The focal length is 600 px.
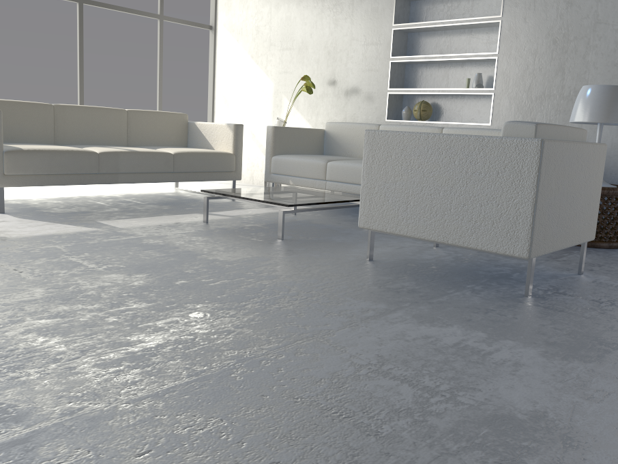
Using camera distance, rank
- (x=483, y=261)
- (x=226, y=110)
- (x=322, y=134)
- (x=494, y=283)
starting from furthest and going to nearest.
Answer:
(x=226, y=110)
(x=322, y=134)
(x=483, y=261)
(x=494, y=283)

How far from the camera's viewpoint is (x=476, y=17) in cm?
459

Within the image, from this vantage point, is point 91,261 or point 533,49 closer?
point 91,261

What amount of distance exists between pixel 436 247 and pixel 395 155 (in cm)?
84

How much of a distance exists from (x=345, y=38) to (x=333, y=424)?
4483 mm

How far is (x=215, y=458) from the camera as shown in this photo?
106 centimetres

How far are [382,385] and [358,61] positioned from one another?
4132mm

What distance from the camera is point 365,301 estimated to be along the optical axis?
2098 millimetres

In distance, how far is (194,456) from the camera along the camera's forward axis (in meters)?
1.07

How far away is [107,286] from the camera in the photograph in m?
2.12

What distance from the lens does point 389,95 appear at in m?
4.95

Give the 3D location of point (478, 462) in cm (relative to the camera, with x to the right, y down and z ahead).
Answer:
(31, 42, 109)

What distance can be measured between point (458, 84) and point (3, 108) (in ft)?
10.8

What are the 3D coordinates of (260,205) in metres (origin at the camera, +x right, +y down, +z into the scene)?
(-0.36, -0.20, 4.56)

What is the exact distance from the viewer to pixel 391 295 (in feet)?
7.23

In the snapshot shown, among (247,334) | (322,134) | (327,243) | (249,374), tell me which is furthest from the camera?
(322,134)

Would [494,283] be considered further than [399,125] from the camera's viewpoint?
No

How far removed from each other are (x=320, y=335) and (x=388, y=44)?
3.71 m

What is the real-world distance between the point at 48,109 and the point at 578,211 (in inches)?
137

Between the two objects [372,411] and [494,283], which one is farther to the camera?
[494,283]

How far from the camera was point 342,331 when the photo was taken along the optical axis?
5.83ft

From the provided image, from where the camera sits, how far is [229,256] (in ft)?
8.87

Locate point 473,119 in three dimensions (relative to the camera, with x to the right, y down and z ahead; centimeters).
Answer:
(128, -87, 468)
